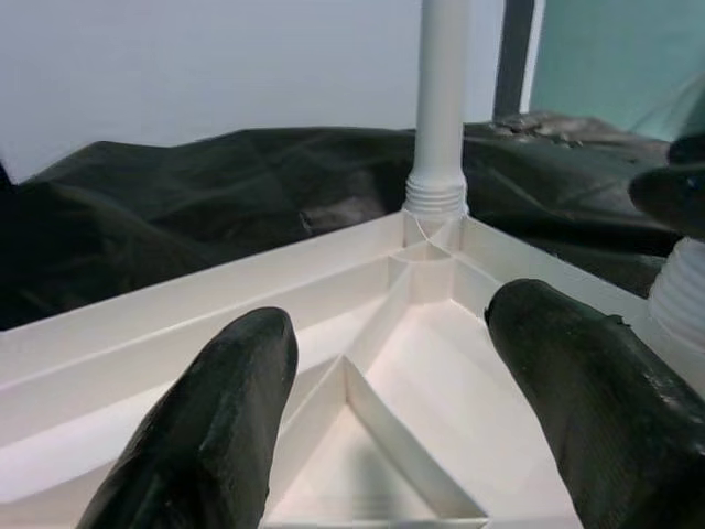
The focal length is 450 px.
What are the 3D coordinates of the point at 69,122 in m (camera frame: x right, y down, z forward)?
(-0.313, -0.154, 0.489)

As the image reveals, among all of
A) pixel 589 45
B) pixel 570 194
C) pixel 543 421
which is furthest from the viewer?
pixel 589 45

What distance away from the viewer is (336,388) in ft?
0.715

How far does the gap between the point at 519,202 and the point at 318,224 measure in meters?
0.183

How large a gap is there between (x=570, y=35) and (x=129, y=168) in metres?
0.800

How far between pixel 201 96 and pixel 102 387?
1.367 ft

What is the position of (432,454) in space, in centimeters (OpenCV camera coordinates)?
(3.2, 7.9, 18.3)

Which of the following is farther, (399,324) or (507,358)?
(399,324)

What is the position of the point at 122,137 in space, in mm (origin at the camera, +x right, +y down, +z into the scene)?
(-268, -146, 516)

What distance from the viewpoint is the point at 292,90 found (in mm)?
594

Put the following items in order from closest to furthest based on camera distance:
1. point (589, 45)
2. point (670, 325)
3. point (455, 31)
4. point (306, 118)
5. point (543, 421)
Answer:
1. point (543, 421)
2. point (670, 325)
3. point (455, 31)
4. point (306, 118)
5. point (589, 45)

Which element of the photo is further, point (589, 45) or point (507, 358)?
point (589, 45)

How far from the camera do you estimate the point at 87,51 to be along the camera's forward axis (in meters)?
0.475

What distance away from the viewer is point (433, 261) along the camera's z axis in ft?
0.990

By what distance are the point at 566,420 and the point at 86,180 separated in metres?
0.506

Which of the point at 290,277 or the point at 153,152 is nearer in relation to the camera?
the point at 290,277

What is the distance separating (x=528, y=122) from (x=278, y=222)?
23.08 inches

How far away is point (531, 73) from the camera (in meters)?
0.820

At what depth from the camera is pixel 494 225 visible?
38.1cm

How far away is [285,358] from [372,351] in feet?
0.524

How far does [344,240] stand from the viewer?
32.3cm

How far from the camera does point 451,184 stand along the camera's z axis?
0.318m

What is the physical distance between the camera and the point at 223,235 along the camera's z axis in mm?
369
